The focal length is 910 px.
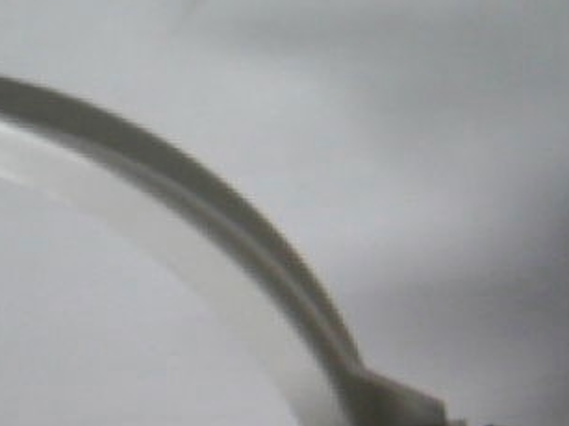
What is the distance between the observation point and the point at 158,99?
20.6 cm

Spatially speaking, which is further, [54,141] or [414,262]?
[414,262]

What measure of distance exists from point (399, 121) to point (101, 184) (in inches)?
4.31

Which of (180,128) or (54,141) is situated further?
(180,128)

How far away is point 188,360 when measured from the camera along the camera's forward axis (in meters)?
0.22

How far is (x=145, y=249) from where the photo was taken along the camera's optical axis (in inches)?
3.77

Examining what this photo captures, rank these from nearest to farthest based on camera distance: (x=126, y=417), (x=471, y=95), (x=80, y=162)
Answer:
(x=80, y=162), (x=471, y=95), (x=126, y=417)

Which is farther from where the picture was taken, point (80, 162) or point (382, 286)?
point (382, 286)

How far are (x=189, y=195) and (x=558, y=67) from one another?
111mm

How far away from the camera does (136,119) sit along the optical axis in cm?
20.8

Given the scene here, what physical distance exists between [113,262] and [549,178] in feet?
0.33

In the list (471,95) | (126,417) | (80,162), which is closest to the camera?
(80,162)

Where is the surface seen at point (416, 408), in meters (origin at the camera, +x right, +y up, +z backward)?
(0.015, -0.023, -0.104)

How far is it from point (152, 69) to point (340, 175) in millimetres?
46

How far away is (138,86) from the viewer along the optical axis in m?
0.21

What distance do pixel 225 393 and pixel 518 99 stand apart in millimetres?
96

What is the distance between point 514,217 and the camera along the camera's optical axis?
192 millimetres

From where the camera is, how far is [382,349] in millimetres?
205

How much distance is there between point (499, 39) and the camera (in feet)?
0.61

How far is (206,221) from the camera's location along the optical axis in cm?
9.6

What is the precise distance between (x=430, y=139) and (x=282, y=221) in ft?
0.12

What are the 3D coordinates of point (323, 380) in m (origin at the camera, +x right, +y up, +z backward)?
(0.004, -0.018, -0.095)

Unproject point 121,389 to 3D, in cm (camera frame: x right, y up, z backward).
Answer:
(-3.9, -4.2, -22.3)
